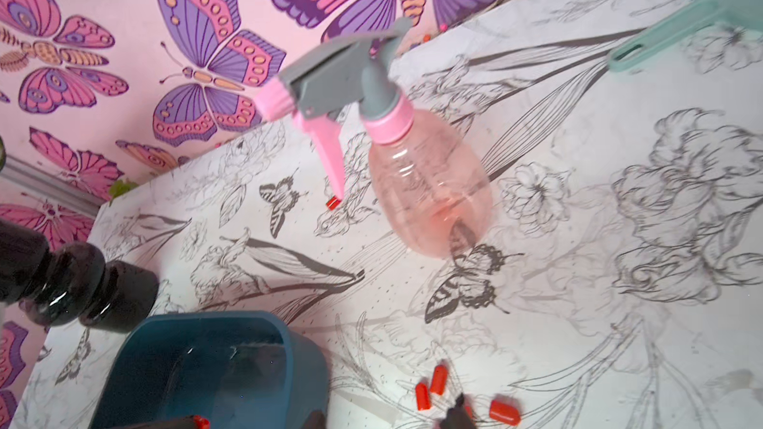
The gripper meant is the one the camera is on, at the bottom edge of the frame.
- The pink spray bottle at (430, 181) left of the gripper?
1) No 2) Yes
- 1) No
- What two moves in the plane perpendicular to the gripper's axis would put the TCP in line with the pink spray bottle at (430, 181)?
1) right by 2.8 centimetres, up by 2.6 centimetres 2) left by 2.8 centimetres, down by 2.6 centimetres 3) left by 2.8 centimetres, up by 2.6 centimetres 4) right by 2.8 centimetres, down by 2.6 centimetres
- 1) right by 2.8 centimetres, up by 2.6 centimetres
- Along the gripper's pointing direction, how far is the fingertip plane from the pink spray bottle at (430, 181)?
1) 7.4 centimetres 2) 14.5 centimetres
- 2) 14.5 centimetres
